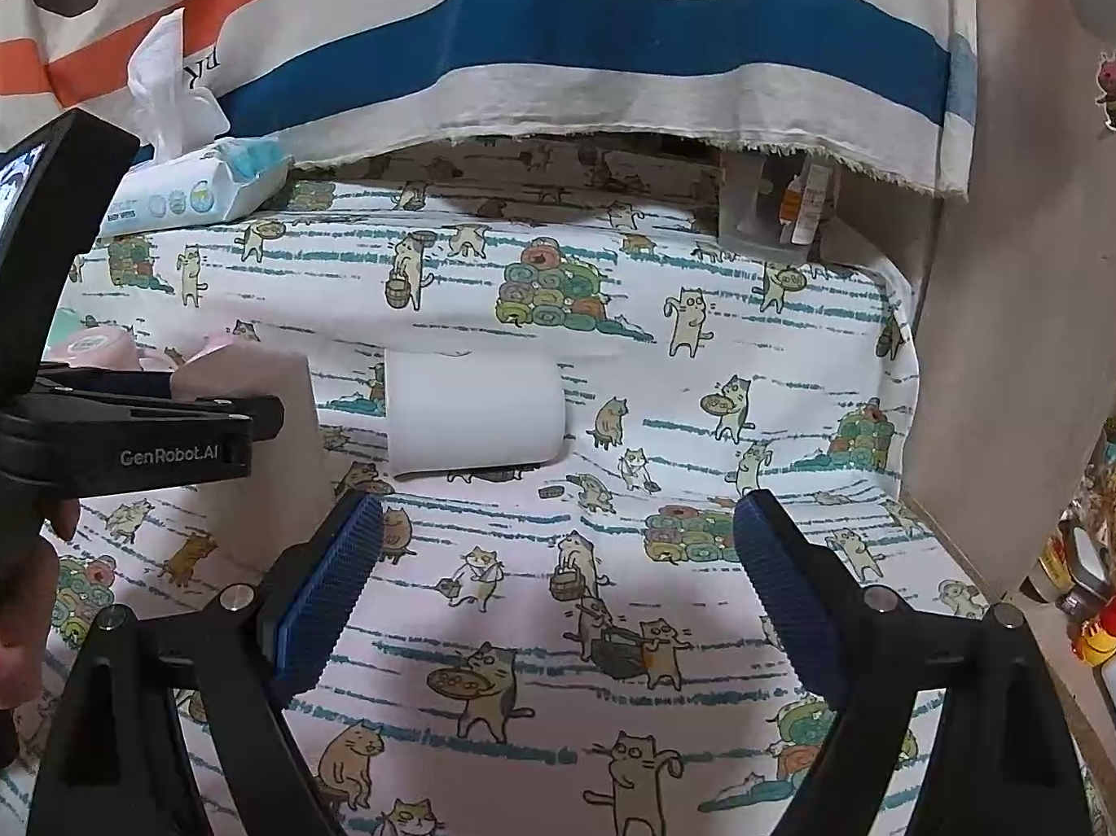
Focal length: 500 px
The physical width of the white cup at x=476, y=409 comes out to 7 centimeters.
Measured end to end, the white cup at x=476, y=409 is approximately 11 centimeters.
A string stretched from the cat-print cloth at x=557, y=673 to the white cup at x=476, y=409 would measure 16 centimeters.
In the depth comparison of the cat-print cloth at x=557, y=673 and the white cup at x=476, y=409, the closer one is the cat-print cloth.
